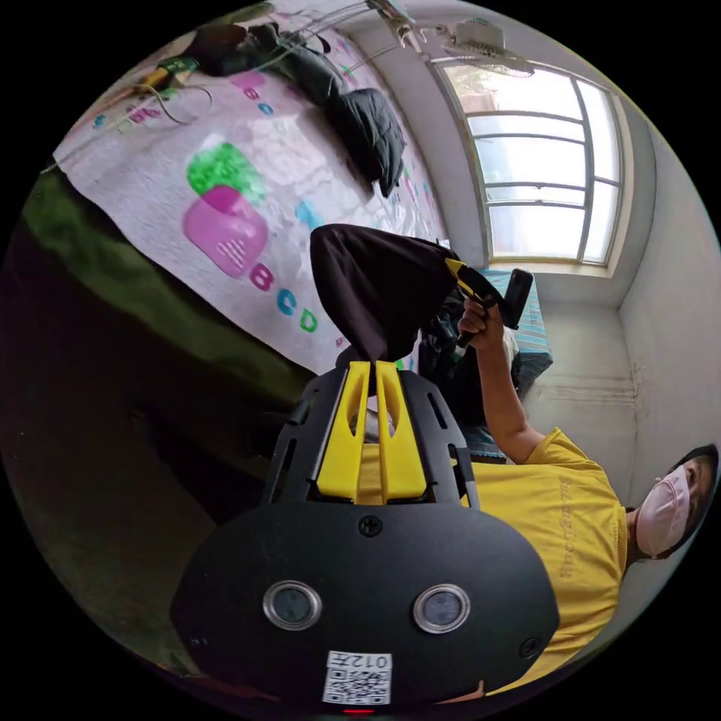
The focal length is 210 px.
* **point [321, 444] depth (from camera):** 7.5 cm
* **depth of point [440, 484]:** 6.2 cm
* **camera range to point [351, 465]:** 6.9 cm
* **distance camera to point [458, 538]:** 4.2 cm
* **closer to viewer point [308, 443] vs point [442, 186]:** point [308, 443]
